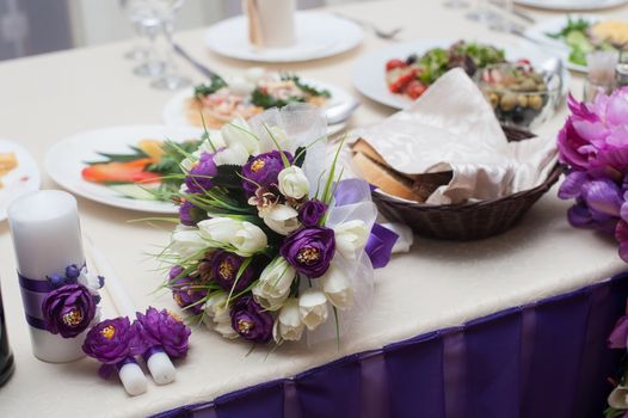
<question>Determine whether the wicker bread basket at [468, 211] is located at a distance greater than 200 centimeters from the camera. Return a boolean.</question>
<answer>False</answer>
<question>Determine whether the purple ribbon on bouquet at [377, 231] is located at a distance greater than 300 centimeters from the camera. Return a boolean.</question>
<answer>False</answer>
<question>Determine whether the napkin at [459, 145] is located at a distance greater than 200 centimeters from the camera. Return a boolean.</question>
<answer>False</answer>
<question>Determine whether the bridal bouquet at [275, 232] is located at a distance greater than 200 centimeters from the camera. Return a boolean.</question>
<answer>False</answer>
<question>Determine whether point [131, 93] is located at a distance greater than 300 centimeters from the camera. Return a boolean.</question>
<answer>False</answer>
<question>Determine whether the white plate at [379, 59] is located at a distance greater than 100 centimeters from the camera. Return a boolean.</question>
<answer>True</answer>
